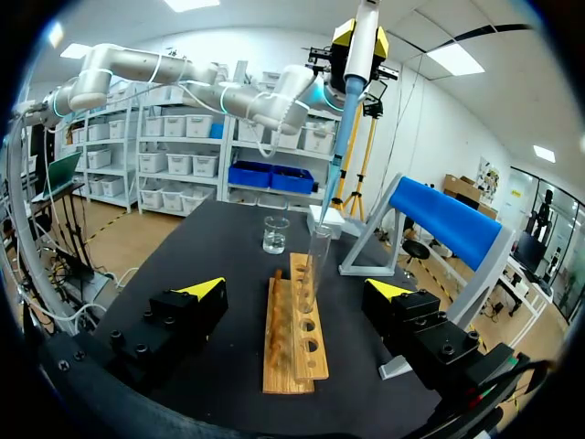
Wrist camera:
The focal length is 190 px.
Input: Taking depth into account, what's the distance between the test tube at pixel (318,261) and the rack at pixel (294,338), in cm? Reply in plain English.
Output: Roughly 9.9 cm in a straight line.
Input: Could you check which is nearer to the camera, pixel (158,174) or the rack at pixel (294,338)? Reply in plain English.
Output: Should be the rack at pixel (294,338).
Input: Camera distance of the test tube at pixel (318,261), in cm? Reply in plain English.
Output: It's 20.4 cm away.
Input: What distance is pixel (283,322) from the camera at, in cm? Reply in plain English.
Output: Pixel (283,322) sits about 28.4 cm away.
Input: distance camera pixel (279,341)
Give it in cm. Reply in plain English.
Output: It's 24.1 cm away.
Input: What is the Euclidean distance between pixel (391,132) and pixel (279,341), in cm? Reply in plain English.
Output: 275.7 cm or so.
Input: Identify the one closer to the camera: pixel (264,277) or pixel (177,188). Reply in plain English.
Output: Pixel (264,277) is closest.
Input: If I'm looking through this camera, how far away is pixel (391,132), in cm? Reply in plain English.
Output: It's roughly 225.8 cm from the lens.
